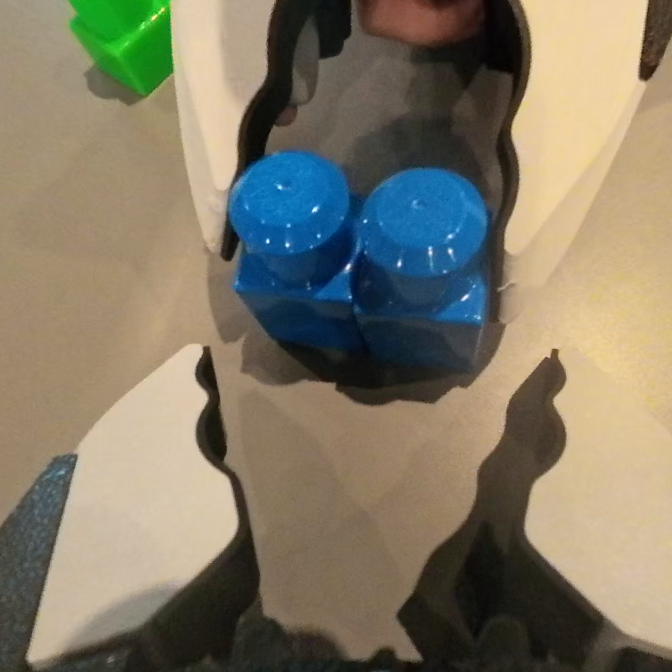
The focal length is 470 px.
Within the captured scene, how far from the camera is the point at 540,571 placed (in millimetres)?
62

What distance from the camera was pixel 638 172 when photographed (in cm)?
15.6

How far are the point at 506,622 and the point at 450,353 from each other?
7.9 cm

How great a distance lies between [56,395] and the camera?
167 millimetres

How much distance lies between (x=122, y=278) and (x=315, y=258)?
10.1 centimetres

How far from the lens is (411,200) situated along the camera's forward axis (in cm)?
9.9

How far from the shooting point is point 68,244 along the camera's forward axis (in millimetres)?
190

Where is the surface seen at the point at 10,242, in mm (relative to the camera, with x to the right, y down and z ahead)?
(-123, -34, 195)

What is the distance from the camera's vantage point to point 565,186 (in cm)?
9.9

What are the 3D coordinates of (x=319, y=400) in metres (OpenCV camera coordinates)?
(-0.004, 0.021, 0.148)

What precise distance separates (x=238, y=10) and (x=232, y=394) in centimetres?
10.0

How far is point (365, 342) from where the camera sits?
140mm

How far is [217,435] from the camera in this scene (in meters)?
0.103

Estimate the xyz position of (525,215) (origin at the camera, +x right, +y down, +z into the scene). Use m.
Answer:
(0.041, -0.025, 0.101)

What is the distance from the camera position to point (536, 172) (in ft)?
0.325

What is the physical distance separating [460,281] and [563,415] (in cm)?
3.6
